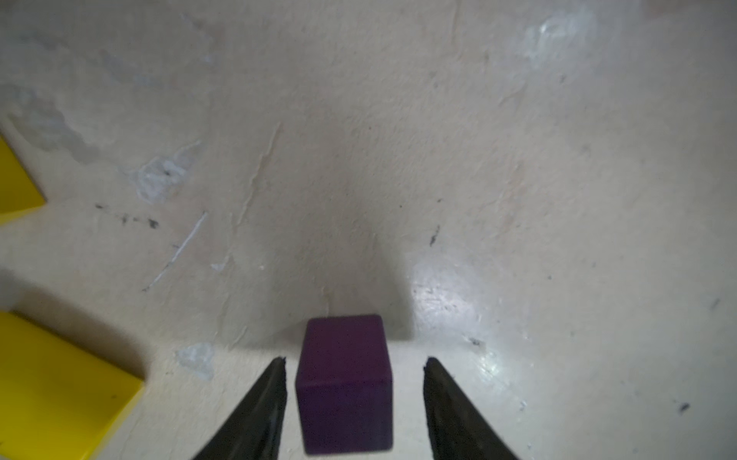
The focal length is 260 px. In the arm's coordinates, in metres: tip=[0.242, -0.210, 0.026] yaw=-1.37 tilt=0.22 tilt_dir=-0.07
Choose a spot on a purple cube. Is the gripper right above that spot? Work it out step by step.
Purple cube: at (345, 383)
Where the gripper would land: (356, 368)
Gap right in the image ≈ -0.004 m
Gap up in the image ≈ 0.010 m (measured parallel to the ground, though from here the point appears below the landing spot)
Image right, in the arm's axes = (cos(yaw), sin(yaw)) = (cos(-1.37), sin(-1.37)) = (0.199, -0.980)
Image up, in the arm's axes = (-sin(yaw), cos(yaw)) = (0.980, 0.199)
Move = gap right * image right + gap up * image up = -0.004 * (0.199, -0.980) + 0.010 * (0.980, 0.199) = (0.009, 0.006) m
New position = tip + move = (0.242, -0.210) + (0.009, 0.006) = (0.251, -0.204) m
Length of the move = sqrt(0.009^2 + 0.006^2) = 0.011 m
Lined up (within 0.02 m)? 0.011 < 0.02, so yes
